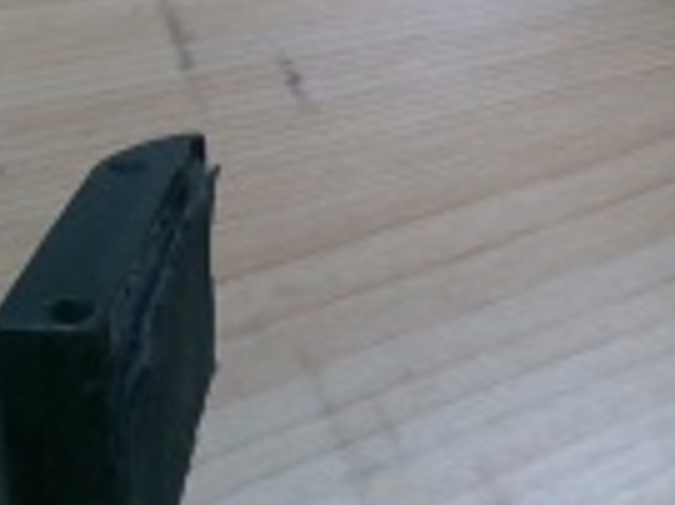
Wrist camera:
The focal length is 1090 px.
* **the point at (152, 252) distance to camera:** 8.3 cm
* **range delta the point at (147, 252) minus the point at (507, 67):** -16.1 cm
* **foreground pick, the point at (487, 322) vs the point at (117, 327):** the point at (117, 327)
